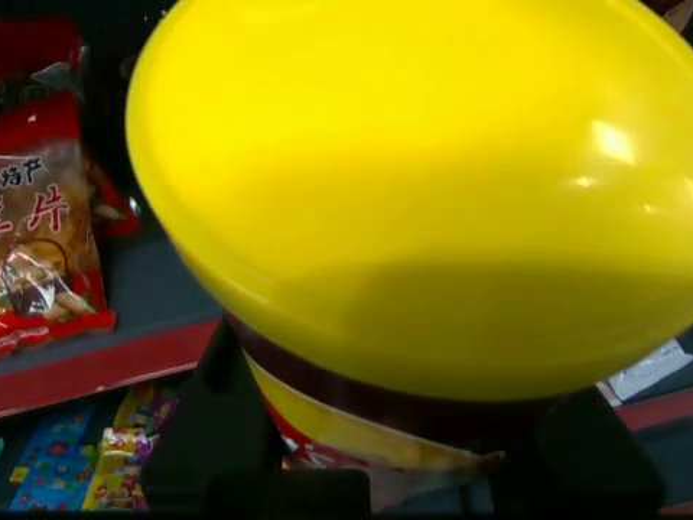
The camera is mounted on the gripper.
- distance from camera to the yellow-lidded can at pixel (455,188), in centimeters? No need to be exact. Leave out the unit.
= 5
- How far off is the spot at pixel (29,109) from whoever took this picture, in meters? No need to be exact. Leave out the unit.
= 0.50
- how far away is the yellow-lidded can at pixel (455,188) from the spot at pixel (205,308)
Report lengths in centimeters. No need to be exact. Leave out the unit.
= 41
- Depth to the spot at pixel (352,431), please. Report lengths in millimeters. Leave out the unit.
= 63
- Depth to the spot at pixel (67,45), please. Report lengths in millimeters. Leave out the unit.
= 529
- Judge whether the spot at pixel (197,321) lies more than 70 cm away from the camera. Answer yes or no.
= No
